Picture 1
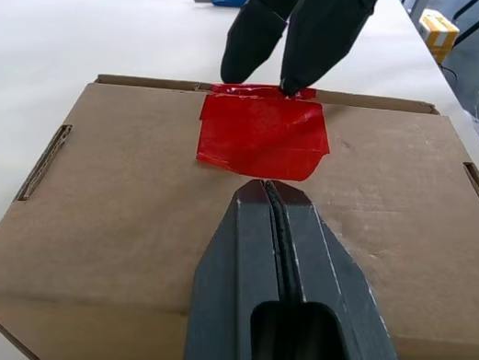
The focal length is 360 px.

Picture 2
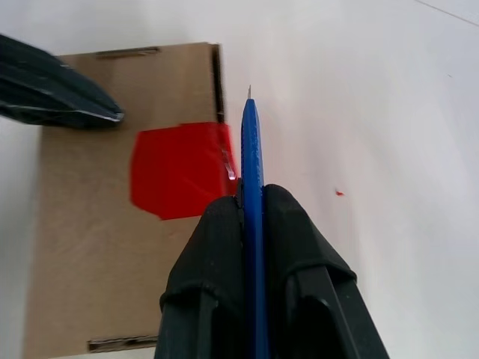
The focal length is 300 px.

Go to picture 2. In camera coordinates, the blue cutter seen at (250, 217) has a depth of 74 mm.
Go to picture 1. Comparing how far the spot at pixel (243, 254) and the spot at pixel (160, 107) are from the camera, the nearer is the spot at pixel (243, 254).
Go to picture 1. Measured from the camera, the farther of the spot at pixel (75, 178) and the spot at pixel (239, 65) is the spot at pixel (239, 65).
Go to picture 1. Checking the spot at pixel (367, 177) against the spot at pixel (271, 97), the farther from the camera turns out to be the spot at pixel (271, 97).
